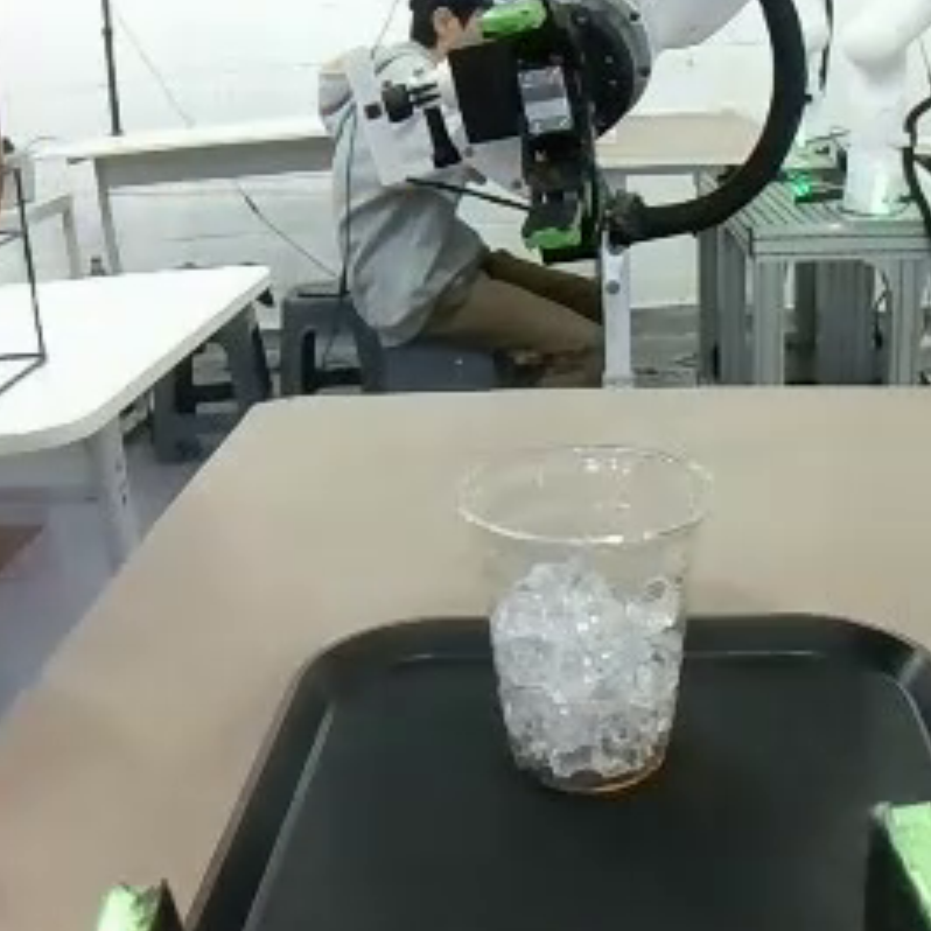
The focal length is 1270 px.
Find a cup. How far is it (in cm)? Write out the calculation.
Pixel: (565, 701)
Opposite edges: (540, 780), (591, 448)
Span in the image = √((591 − 540)² + (780 − 448)²) = 336 px
Real span ≈ 12.4 cm
Distance = focal length × real span ÷ span in the image = 1270 × 12.4 ÷ 336 = 46.9 cm
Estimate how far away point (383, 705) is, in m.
0.517
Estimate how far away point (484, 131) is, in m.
0.623
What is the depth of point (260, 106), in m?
3.938
